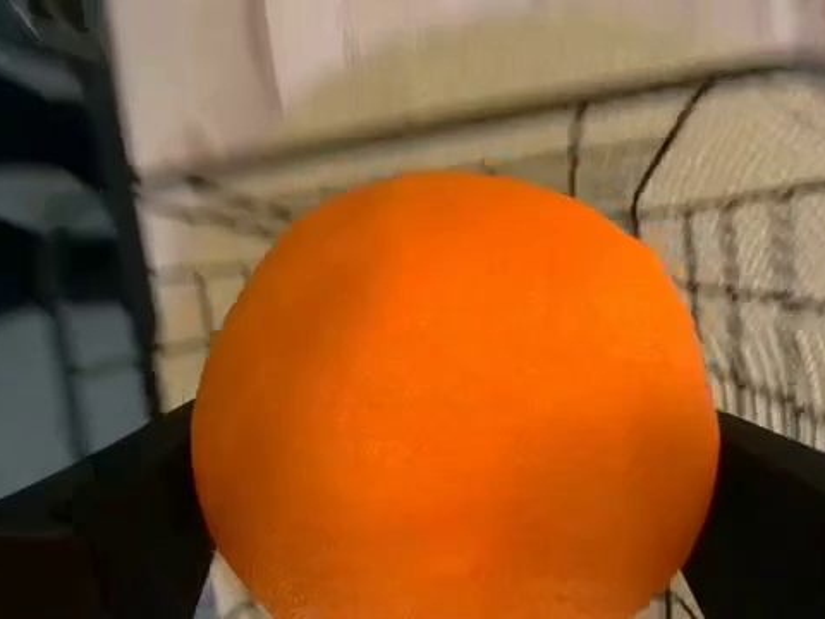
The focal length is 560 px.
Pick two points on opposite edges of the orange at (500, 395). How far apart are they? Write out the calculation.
Real size ≈ 6.8 cm
Endpoints: (198, 395), (710, 395)
Size in the image = 710 - 198 = 512 px
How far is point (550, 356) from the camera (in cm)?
6.7
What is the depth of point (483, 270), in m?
0.069
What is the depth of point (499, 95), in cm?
24.3
